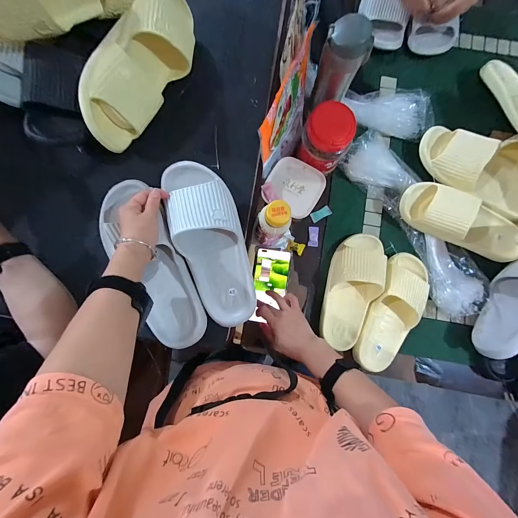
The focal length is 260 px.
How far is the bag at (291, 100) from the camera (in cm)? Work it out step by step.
Edges: (314, 21), (263, 177)
Physical size across the view: about 29.9 cm
Size in the image = sqrt((314 - 263)^2 + (177 - 21)^2) = 164 px
Depth = focal length * physical size / size in the image = 260 * 29.9 / 164 = 47.4 cm
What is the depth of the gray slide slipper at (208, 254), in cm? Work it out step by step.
Edges: (187, 160), (228, 327)
Physical size across the view: about 28.3 cm
Size in the image = sqrt((228 - 187)^2 + (327 - 160)^2) = 172 px
Depth = focal length * physical size / size in the image = 260 * 28.3 / 172 = 42.8 cm
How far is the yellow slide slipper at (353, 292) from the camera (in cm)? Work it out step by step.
Edges: (365, 233), (343, 351)
Physical size across the view: about 24.6 cm
Size in the image = sqrt((365 - 343)^2 + (351 - 233)^2) = 120 px
Depth = focal length * physical size / size in the image = 260 * 24.6 / 120 = 53.3 cm
